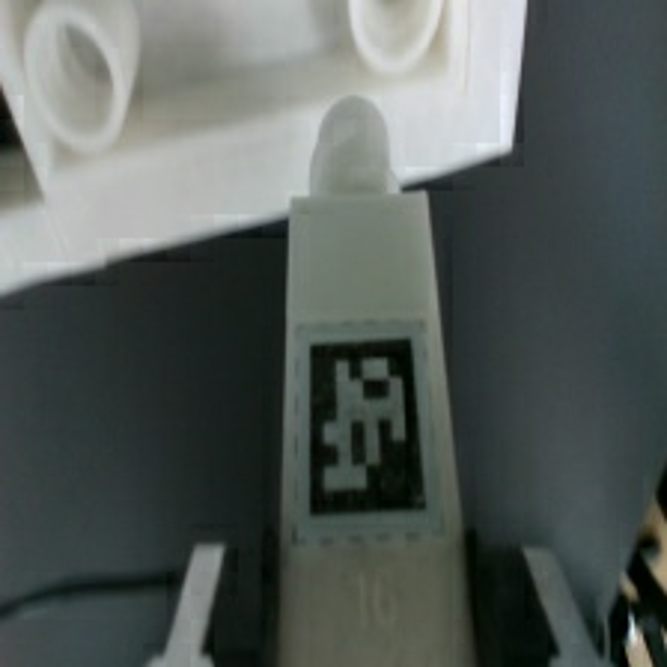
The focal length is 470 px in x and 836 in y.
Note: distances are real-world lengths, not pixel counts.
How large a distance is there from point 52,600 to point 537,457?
362mm

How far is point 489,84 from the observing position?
0.185 meters

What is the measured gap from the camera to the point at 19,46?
163mm

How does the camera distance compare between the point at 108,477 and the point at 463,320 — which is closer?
the point at 463,320

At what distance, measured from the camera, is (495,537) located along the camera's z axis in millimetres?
370

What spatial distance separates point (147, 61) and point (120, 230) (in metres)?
0.041

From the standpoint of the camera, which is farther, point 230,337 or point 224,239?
point 230,337

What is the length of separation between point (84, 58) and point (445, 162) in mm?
146

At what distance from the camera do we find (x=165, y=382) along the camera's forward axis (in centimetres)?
27.4

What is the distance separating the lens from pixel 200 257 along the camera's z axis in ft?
0.789

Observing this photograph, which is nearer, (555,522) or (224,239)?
(224,239)

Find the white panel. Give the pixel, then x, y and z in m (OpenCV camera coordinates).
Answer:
(209,195), at (-0.053, -0.031, 0.193)

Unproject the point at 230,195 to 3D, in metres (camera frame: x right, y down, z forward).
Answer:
(-0.044, -0.031, 0.194)

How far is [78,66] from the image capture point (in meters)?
0.184

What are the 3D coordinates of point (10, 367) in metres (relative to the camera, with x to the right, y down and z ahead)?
(-0.179, 0.012, 0.258)

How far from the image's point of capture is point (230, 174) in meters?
0.190

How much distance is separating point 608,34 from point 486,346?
11.3 cm

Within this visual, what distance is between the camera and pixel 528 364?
0.293 meters
